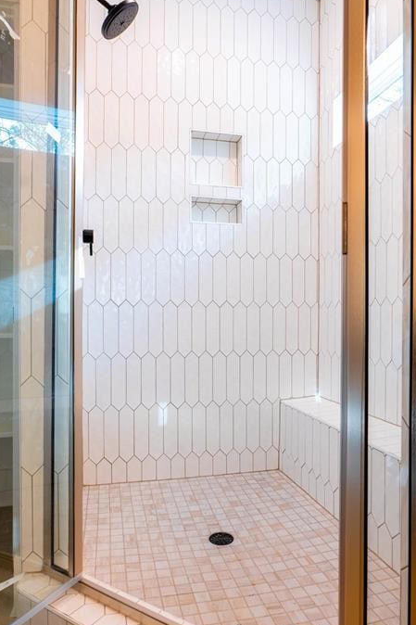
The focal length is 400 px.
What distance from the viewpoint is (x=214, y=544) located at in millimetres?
1606

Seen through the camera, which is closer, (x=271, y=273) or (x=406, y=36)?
(x=406, y=36)

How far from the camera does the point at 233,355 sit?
2.39 meters

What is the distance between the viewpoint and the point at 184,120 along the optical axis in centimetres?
230

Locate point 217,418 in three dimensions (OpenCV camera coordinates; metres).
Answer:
(0.05, 0.62, 2.36)

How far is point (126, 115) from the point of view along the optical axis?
2221mm

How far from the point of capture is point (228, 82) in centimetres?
236

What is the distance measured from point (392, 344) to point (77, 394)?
3.38 feet

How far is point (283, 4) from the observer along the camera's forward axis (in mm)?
2427

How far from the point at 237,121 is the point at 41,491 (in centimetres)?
212

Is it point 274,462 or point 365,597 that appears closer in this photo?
point 365,597

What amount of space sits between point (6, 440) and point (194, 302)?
4.41ft

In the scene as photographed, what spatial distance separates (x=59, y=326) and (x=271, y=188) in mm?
1611

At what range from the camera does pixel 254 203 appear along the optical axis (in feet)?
7.86

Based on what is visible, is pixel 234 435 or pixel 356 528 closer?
pixel 356 528

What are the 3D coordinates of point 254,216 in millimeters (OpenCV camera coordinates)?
(275, -566, 2399)

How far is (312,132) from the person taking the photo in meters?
2.49

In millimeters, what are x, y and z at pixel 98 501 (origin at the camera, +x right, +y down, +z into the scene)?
(-542, 936, 1993)

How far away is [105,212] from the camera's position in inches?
86.9

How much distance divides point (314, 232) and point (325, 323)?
0.57 meters

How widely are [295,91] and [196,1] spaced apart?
734 millimetres

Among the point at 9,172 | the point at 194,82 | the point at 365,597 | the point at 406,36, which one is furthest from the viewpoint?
the point at 194,82

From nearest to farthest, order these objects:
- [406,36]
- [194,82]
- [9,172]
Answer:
1. [406,36]
2. [9,172]
3. [194,82]
